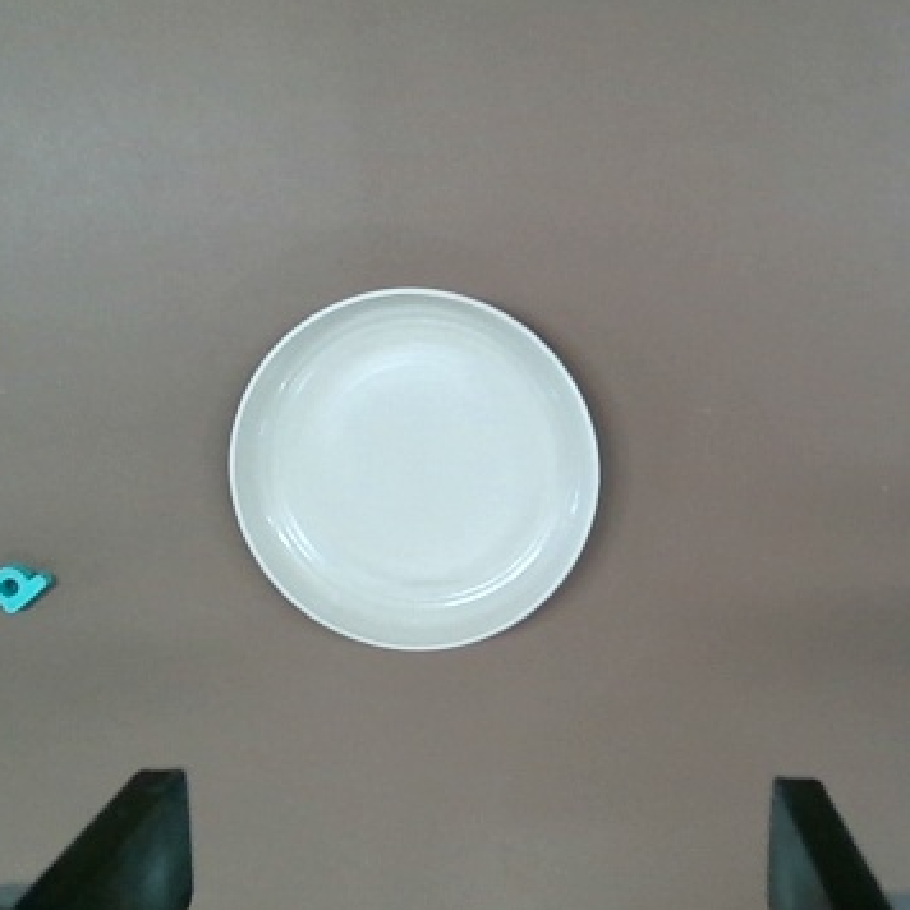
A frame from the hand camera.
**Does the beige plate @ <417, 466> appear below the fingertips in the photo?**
No.

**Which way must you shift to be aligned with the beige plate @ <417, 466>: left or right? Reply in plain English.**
Left, no doubt.

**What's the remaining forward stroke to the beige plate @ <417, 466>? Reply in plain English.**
It's 391 mm.

